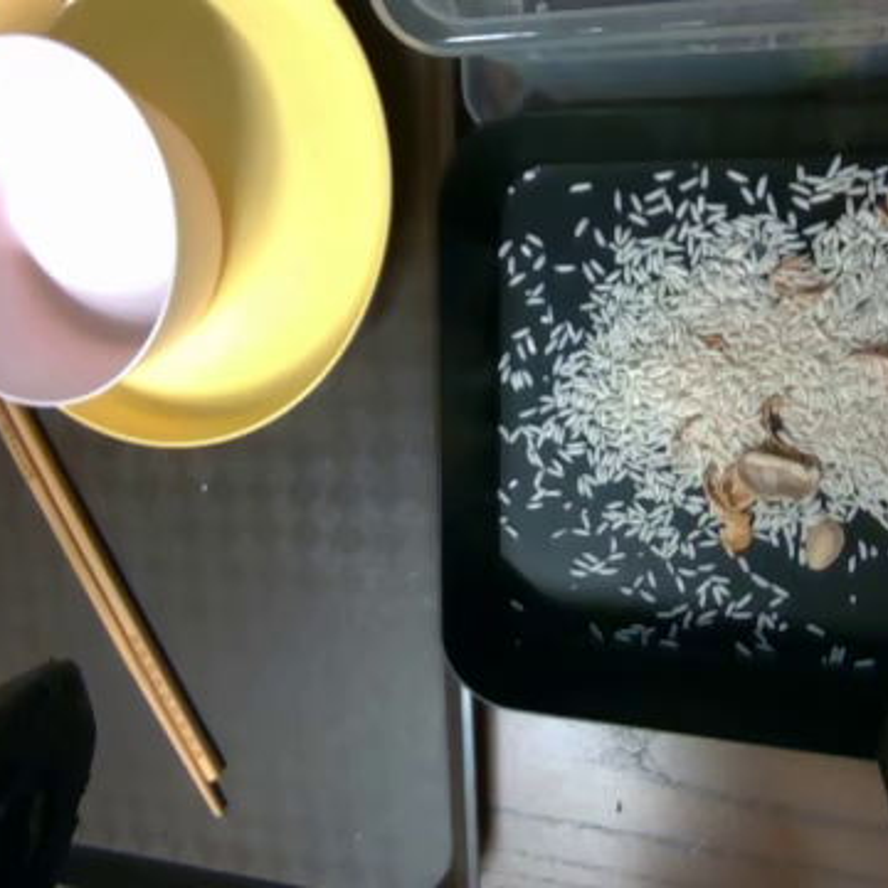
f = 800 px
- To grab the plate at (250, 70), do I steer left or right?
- Left
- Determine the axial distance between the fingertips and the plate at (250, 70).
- 23.8 centimetres
